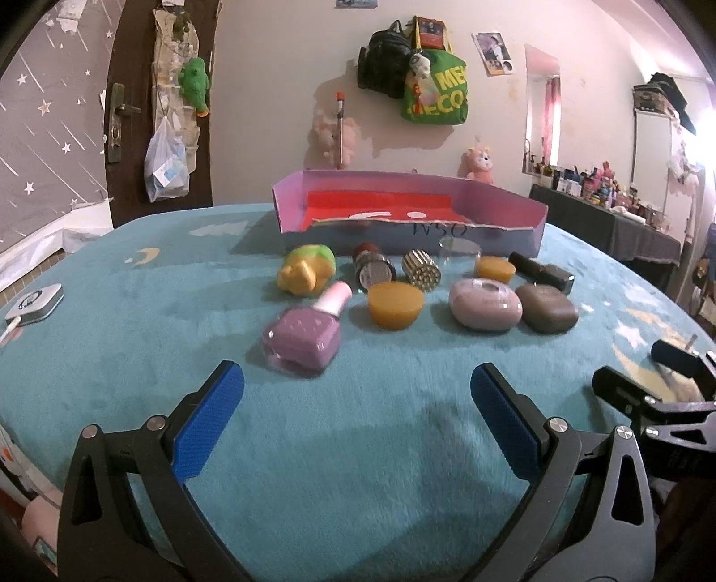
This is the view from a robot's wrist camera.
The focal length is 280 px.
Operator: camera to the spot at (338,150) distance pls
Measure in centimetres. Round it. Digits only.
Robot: 114
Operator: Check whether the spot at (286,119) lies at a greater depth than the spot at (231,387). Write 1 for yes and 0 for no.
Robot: 1
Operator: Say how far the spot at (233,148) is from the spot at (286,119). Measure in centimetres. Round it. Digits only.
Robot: 31
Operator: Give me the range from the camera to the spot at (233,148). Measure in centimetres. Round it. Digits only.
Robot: 119
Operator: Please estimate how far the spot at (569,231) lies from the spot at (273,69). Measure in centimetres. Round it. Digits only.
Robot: 168
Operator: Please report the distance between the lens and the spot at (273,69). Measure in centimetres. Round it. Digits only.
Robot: 101
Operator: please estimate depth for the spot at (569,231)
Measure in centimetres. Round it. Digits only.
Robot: 106
